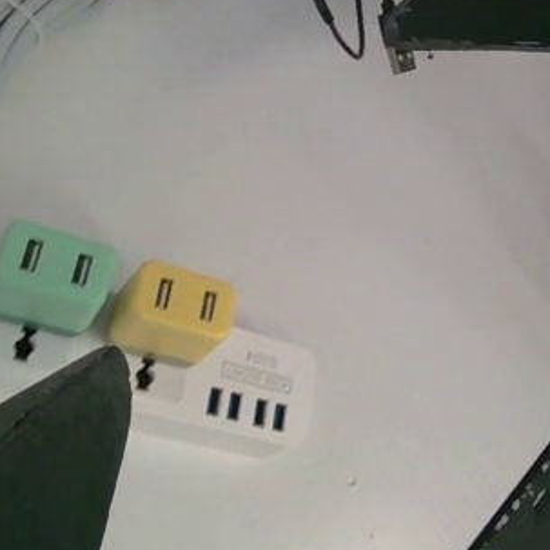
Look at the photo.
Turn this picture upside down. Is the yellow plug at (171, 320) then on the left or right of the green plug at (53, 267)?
left

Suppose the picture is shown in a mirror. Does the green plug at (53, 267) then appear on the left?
no

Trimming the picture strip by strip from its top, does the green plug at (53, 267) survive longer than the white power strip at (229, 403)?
no

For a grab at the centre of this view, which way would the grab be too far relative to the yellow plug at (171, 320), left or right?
right

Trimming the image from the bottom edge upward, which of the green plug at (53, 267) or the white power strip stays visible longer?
the green plug

